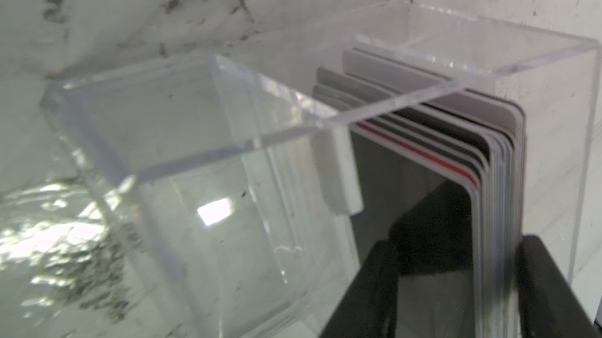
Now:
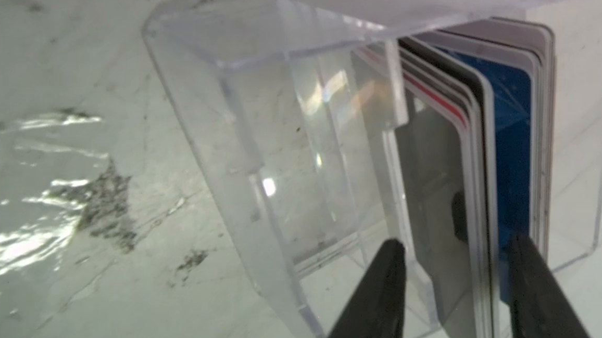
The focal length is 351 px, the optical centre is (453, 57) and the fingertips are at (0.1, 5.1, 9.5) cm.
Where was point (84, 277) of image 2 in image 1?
out of view
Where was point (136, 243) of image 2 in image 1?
[127, 312]
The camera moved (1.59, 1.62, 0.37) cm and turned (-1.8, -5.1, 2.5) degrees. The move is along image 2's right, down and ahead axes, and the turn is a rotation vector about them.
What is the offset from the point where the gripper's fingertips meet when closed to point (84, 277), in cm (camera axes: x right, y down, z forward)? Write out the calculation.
In image 1: out of view, so can't triangulate
Depth by eye ≈ 10.5 cm
Right of the camera ≈ -11.1 cm
Down from the camera ≈ 6.2 cm
From the fingertips = (right, down, depth) − fingertips = (-11.1, 6.2, 10.5) − (0.1, 5.1, 9.5) = (-11.2, 1.1, 1.0) cm
Between the fingers? no
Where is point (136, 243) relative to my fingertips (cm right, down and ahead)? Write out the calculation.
In image 1: (127, 312)
Lens distortion: small
Corrected for the turn = (127, 312) rotated by (1.8, 5.1, -2.5) degrees = (197, 290)
Disparity in x = 197 − 136 = 61 px
Pixels from centre = 197 − 453 = -256 px
Depth = (focal length × move right − pixels from centre × move ahead) ÷ disparity = (351 × 1.59 − (-256) × 0.37) ÷ 61 = (558.09 − (-94.72)) ÷ 61 = 652.81 ÷ 61 = 10.7 cm
Right of the camera ≈ -9.7 cm
Down from the camera ≈ 5.3 cm
From the fingertips = (right, down, depth) − fingertips = (-9.7, 5.3, 10.7) − (0.1, 5.1, 9.5) = (-9.8, 0.2, 1.2) cm
Between the fingers? no
